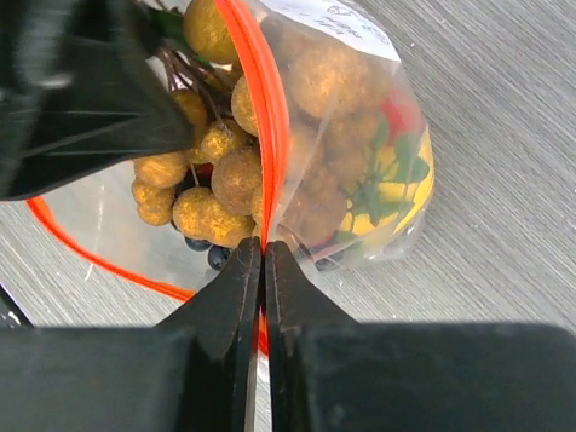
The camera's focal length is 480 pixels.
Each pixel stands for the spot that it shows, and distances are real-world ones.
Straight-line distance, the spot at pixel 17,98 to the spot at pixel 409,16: 30.6cm.
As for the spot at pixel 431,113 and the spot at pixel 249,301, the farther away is the spot at pixel 431,113.
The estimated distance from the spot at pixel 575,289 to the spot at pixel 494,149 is 11.1cm.
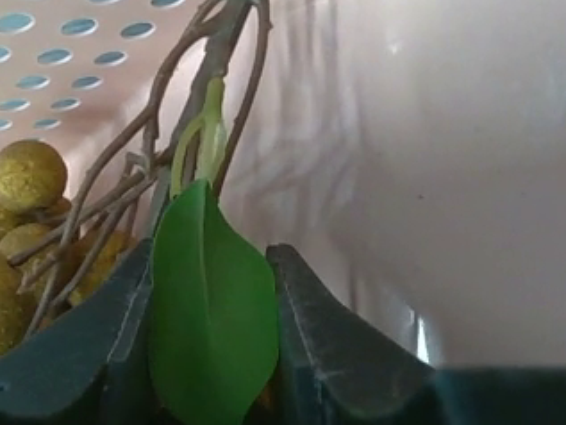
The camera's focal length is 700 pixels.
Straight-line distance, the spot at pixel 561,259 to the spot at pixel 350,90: 5.5cm.
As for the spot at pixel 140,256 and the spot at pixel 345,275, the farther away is the spot at pixel 345,275.
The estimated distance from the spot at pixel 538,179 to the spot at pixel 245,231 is 8.1cm.
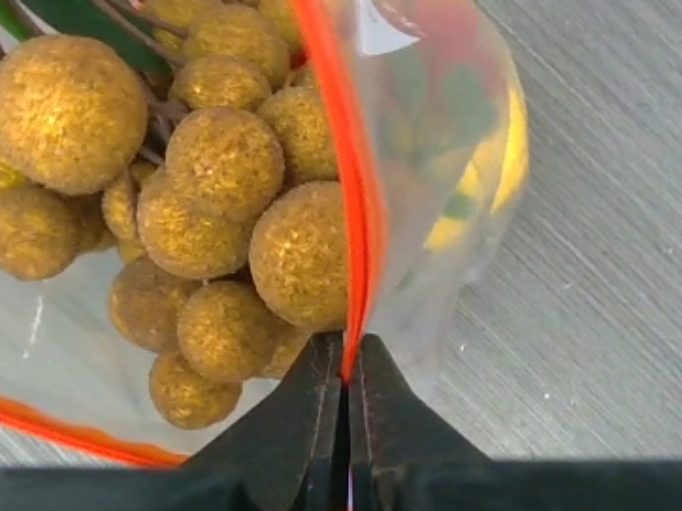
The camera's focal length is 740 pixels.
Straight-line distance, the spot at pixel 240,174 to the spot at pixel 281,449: 5.8cm.
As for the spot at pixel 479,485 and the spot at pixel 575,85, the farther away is the spot at pixel 575,85.
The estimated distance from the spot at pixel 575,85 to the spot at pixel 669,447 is 17.2cm.
